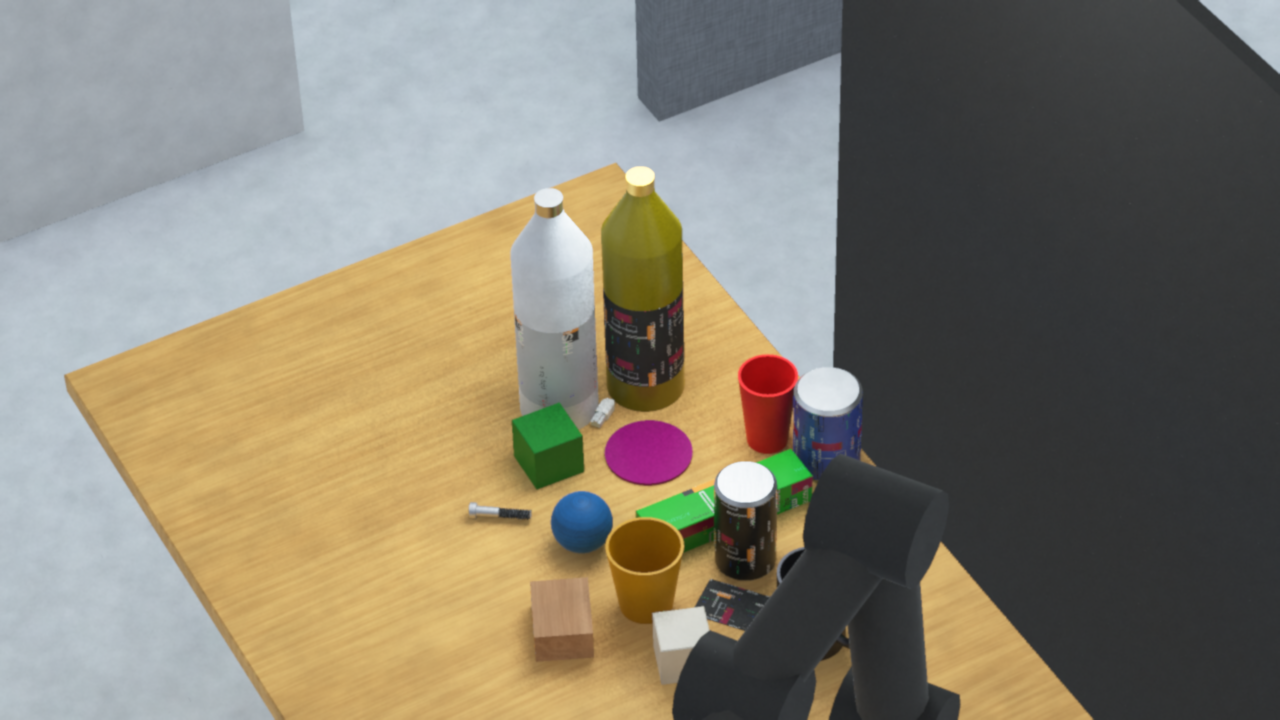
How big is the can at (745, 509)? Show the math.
Physical span ≈ 13.1 cm
Endpoints: (745, 462), (745, 580)
Apparent span = 580 - 462 = 118 px
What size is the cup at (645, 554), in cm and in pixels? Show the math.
Physical span ≈ 11.1 cm
Endpoints: (645, 517), (645, 623)
Apparent span = 623 - 517 = 106 px
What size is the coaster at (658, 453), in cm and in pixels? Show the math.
Physical span ≈ 9.6 cm
Endpoints: (605, 453), (692, 453)
Apparent span = 692 - 605 = 87 px
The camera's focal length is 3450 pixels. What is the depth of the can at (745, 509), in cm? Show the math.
Depth = focal length * physical span / apparent span = 3450 * 13.1 / 118 = 383.0 cm
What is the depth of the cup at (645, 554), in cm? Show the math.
Depth = focal length * physical span / apparent span = 3450 * 11.1 / 106 = 361.3 cm
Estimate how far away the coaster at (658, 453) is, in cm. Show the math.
Depth = focal length * physical span / apparent span = 3450 * 9.6 / 87 = 380.7 cm
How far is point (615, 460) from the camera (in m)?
3.79
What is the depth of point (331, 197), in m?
5.50
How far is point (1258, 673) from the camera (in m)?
3.87
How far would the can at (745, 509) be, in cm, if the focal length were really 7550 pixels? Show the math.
Depth = focal length * physical span / apparent span = 7550 * 13.1 / 118 = 838.2 cm
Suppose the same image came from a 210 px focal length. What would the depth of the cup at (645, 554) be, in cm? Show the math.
Depth = focal length * physical span / apparent span = 210 * 11.1 / 106 = 22.0 cm
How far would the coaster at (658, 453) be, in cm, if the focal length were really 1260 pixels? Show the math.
Depth = focal length * physical span / apparent span = 1260 * 9.6 / 87 = 139.0 cm
